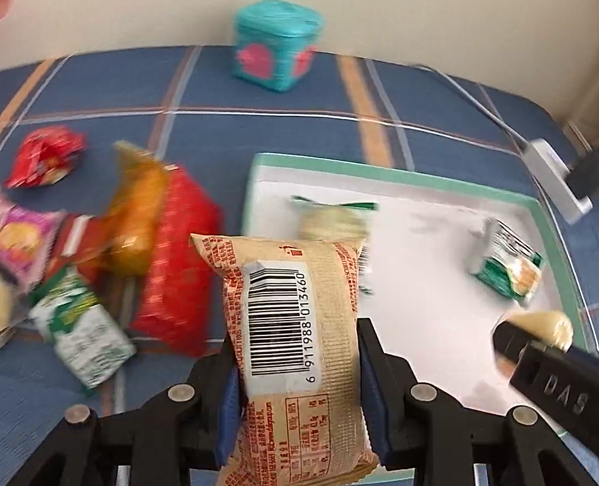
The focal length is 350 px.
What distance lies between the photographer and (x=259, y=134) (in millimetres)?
314

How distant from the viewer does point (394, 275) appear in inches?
10.25

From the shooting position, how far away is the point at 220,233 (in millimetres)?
254

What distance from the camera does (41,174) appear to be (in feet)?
0.768

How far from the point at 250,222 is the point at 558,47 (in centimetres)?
59.5

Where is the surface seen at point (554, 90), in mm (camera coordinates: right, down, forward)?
(484, -288, 476)

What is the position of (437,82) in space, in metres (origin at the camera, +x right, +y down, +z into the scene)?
(0.202, -0.234, 0.439)

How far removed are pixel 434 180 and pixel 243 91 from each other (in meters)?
0.220

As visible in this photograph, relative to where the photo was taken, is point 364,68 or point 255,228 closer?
point 255,228

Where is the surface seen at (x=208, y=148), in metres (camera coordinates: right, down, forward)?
(-0.081, -0.085, 0.296)

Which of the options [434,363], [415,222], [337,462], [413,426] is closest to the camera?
[413,426]

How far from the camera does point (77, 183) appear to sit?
257mm

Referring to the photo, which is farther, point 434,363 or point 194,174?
point 194,174

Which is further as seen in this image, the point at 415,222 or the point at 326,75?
the point at 326,75

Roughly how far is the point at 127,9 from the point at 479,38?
1.650 feet

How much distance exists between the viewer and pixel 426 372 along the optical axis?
8.81 inches

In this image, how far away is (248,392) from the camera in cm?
9.1

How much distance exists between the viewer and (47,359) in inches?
7.23

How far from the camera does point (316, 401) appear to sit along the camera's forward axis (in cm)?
9.4

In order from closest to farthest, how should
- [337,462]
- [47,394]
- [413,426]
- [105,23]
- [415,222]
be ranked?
[413,426], [337,462], [47,394], [415,222], [105,23]

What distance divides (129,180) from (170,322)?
10.5 centimetres

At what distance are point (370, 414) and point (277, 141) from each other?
269mm

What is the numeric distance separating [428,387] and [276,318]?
47 mm
